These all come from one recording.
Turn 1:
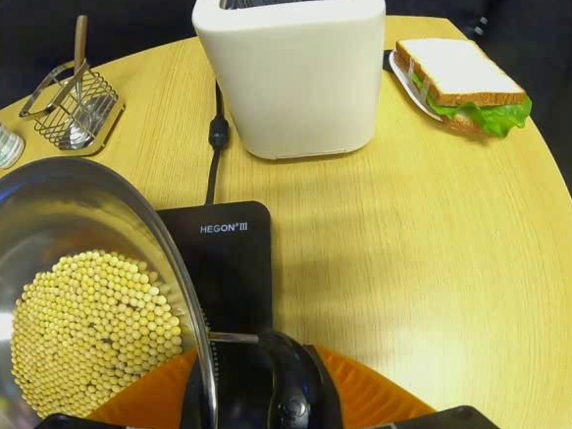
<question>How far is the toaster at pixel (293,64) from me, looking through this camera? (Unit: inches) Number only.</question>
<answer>6.8</answer>
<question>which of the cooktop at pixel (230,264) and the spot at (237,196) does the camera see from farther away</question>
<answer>spot at (237,196)</answer>
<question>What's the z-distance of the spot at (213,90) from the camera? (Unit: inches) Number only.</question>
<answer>13.9</answer>
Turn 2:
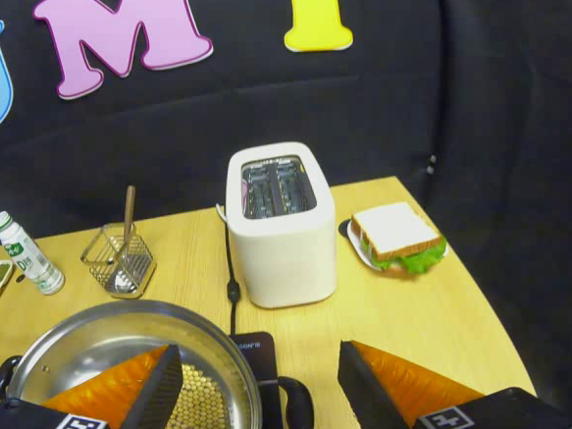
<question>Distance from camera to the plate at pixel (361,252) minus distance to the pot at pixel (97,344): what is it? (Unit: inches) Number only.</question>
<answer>8.5</answer>
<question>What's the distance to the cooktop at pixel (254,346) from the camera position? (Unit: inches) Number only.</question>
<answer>13.0</answer>
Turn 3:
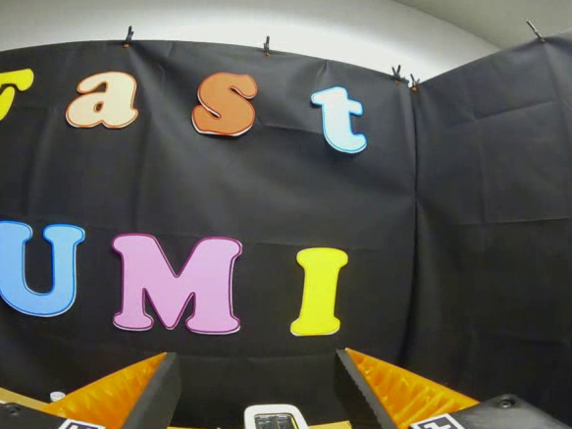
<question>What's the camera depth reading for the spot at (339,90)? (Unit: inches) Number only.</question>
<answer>43.1</answer>
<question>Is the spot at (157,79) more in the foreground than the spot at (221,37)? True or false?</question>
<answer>True.</answer>
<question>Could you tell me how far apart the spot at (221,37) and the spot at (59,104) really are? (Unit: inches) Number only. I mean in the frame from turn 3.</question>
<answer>30.4</answer>
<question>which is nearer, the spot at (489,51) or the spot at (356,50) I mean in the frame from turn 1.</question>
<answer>spot at (356,50)</answer>
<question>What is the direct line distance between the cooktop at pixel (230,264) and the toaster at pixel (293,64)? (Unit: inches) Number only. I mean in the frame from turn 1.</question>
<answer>5.9</answer>
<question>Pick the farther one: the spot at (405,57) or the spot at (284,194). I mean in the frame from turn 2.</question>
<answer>spot at (405,57)</answer>
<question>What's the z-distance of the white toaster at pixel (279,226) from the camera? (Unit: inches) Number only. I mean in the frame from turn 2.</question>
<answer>13.3</answer>
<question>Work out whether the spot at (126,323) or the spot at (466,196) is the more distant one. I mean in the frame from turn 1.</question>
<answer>spot at (466,196)</answer>
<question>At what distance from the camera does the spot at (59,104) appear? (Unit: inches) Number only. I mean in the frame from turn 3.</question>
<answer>30.7</answer>
